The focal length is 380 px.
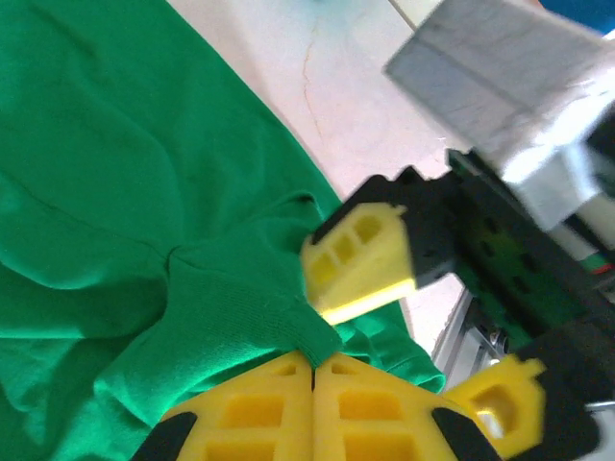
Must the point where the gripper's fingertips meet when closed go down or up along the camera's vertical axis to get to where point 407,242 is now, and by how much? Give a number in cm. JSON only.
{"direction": "up", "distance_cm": 3.0}

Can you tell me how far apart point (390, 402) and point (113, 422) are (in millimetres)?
174

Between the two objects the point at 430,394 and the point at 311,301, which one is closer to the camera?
the point at 430,394

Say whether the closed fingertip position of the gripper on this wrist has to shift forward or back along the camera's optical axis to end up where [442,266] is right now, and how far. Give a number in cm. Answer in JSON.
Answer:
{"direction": "forward", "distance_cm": 7.3}

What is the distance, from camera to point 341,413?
0.068m

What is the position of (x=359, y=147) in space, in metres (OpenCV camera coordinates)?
(0.055, -0.088, 0.405)

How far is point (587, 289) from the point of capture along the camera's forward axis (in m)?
0.101

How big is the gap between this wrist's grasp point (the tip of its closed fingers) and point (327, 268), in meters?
0.058

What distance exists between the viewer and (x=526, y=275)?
0.387 ft

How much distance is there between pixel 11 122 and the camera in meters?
0.231

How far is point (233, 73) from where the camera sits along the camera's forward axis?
13.56 inches

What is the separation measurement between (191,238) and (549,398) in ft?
0.714

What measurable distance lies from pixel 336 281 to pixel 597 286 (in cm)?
8.0

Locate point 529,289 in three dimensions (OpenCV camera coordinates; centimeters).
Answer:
(7.1, 1.9, 12.0)

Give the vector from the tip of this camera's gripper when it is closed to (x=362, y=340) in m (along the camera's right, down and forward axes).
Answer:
(0.038, 0.046, 0.182)

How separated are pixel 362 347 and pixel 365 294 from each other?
132 mm

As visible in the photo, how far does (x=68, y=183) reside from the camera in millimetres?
234

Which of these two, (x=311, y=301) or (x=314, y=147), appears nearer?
(x=311, y=301)

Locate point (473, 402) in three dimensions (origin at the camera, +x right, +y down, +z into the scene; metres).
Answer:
(0.044, 0.047, 0.101)

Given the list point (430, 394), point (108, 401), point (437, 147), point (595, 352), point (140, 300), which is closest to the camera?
point (430, 394)

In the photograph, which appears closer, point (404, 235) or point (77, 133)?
point (404, 235)

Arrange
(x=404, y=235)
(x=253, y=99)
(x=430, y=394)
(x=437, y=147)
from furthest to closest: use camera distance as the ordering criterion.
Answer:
(x=437, y=147)
(x=253, y=99)
(x=404, y=235)
(x=430, y=394)

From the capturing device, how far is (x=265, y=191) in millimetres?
312

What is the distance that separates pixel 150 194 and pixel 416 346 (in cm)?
23.7

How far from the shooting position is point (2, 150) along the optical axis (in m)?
0.224

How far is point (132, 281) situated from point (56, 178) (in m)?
0.084

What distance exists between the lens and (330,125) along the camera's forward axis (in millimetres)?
393
